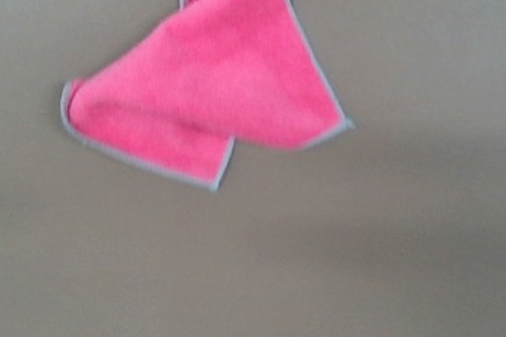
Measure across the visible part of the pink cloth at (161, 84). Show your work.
Real size: about 21.5 cm
Edge pixels: (68, 129), (297, 21)
Size in pixels = sqrt((297 - 68)^2 + (129 - 21)^2) = 253 px
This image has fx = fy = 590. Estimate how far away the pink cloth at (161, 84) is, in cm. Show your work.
Distance = focal length * real size / size in pixels = 590 * 21.5 / 253 = 50.1 cm
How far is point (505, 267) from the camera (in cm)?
54.1
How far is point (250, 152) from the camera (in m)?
0.514
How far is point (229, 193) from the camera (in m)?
0.523
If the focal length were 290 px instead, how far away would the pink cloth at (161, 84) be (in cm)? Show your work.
Distance = focal length * real size / size in pixels = 290 * 21.5 / 253 = 24.6 cm
